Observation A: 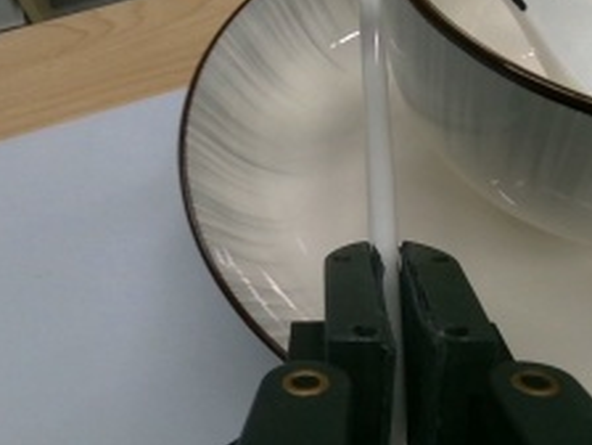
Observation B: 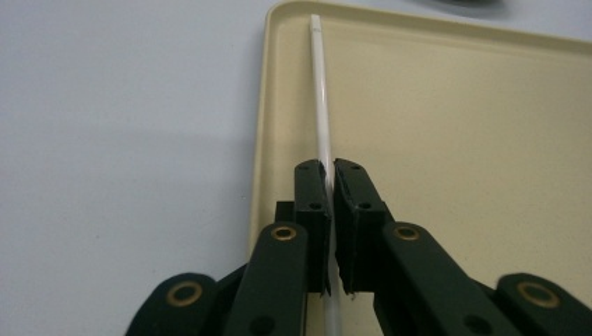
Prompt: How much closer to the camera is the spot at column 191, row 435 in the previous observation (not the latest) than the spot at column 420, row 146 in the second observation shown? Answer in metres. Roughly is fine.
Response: 0.03 m

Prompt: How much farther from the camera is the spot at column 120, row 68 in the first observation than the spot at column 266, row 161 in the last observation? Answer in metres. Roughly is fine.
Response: 0.11 m

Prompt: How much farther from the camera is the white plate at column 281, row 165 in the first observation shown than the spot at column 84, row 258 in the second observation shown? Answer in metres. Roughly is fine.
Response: 0.06 m

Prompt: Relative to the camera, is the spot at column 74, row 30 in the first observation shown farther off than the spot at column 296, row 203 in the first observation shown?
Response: yes

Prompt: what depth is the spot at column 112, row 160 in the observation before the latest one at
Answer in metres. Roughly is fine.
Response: 0.18 m

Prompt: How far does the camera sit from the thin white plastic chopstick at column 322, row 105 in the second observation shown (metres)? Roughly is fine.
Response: 0.15 m

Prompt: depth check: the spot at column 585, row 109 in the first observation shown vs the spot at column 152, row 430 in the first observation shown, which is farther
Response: the spot at column 152, row 430 in the first observation shown

